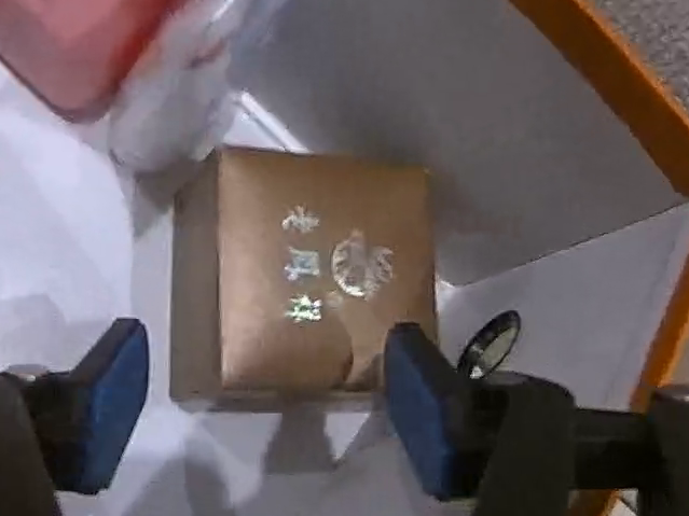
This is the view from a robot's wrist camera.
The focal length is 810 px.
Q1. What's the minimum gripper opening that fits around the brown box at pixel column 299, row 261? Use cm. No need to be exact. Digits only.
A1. 7

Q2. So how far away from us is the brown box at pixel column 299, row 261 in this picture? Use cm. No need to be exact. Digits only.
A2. 20

